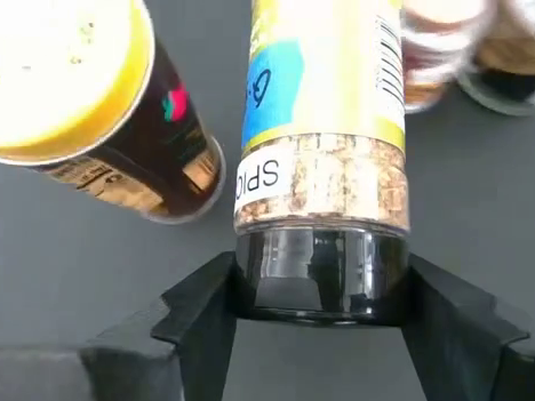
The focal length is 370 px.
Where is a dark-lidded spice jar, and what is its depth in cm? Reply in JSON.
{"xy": [325, 136], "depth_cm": 8.6}
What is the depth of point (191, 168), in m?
0.141
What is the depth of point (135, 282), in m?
0.174
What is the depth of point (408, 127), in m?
0.183
